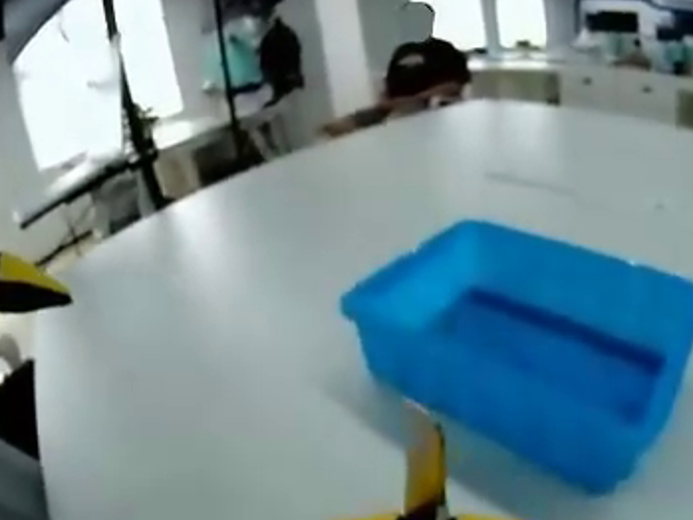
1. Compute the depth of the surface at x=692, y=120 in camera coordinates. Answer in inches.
76.0
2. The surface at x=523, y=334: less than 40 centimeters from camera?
yes
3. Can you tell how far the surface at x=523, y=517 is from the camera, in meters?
0.143
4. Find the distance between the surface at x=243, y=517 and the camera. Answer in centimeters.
17.4
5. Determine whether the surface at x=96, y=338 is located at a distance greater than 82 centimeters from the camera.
no
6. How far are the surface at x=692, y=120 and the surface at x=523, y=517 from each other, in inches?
116.8
